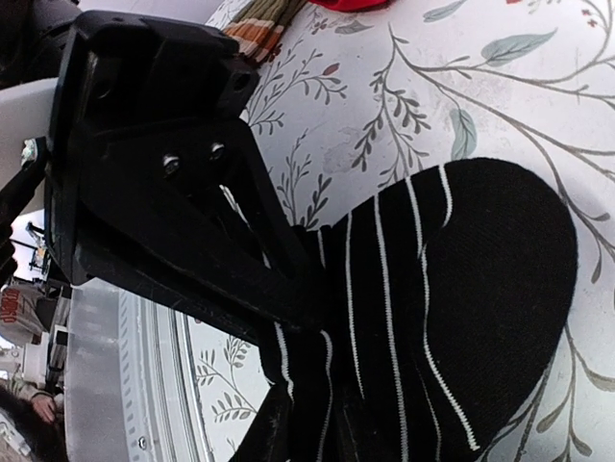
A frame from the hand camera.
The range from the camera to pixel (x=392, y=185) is 10.9 centimeters.
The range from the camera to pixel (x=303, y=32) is 19.9 centimeters.
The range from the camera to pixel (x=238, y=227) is 11.8 centimeters.
